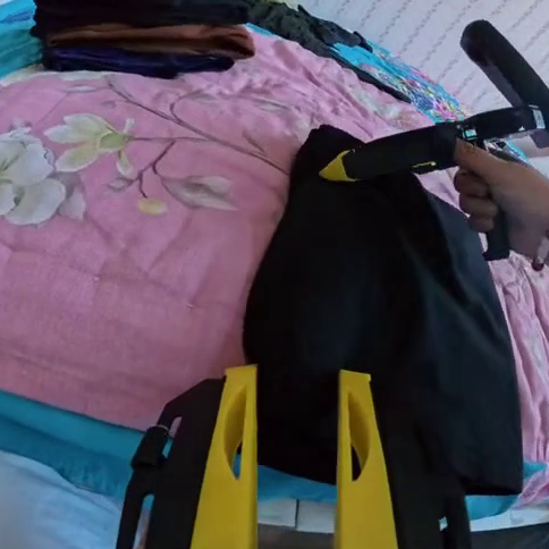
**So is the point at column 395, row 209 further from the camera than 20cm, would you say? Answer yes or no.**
Yes.

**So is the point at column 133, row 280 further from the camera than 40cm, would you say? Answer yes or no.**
No.

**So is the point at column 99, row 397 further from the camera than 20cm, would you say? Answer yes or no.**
No.

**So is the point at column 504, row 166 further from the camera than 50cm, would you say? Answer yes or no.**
No.

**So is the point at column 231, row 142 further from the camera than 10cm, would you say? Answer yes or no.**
Yes.

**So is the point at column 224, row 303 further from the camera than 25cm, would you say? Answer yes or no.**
No.

